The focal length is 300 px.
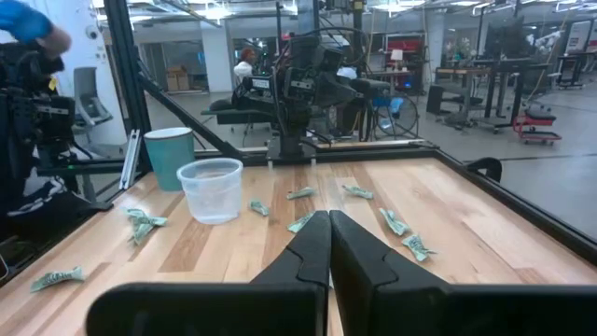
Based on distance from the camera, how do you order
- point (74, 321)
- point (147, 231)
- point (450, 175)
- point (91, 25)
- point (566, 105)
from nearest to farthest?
point (74, 321), point (147, 231), point (450, 175), point (91, 25), point (566, 105)

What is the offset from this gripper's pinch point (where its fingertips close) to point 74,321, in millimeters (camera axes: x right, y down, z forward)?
(-248, 140, 206)

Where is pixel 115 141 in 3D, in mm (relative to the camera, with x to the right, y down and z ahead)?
(-2189, -344, 3557)

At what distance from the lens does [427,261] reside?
38.1cm

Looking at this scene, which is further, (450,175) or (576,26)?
(576,26)

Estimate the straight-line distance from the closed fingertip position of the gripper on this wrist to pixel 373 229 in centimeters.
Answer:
37.2

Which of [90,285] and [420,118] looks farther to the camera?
[420,118]

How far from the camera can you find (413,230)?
0.453m

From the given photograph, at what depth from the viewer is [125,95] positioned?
0.697 metres

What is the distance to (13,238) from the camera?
0.433 metres

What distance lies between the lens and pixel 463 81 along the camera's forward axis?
386.6 centimetres

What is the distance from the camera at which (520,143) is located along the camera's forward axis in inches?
133.28

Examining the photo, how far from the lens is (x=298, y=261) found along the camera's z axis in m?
0.068

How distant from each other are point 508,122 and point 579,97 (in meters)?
0.955

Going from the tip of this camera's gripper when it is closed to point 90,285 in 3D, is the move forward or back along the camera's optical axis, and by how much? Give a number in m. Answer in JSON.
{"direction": "forward", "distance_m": 0.258}

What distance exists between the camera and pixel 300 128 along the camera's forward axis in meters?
0.735

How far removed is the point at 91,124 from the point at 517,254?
156.41 inches

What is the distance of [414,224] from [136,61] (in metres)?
0.680

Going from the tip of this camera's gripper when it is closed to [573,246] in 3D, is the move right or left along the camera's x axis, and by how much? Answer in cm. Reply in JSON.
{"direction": "right", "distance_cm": 34.2}

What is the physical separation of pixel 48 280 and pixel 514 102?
4.500m

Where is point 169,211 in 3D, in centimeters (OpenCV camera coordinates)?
(-23.6, 7.3, 54.3)

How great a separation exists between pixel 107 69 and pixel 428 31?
13.209ft

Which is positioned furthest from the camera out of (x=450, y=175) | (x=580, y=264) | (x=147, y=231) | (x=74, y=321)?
(x=450, y=175)

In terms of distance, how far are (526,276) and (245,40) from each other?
4.133 metres

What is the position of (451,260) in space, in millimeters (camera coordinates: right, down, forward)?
(191, 114, 381)

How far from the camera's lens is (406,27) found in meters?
4.116

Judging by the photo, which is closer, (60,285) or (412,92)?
(60,285)
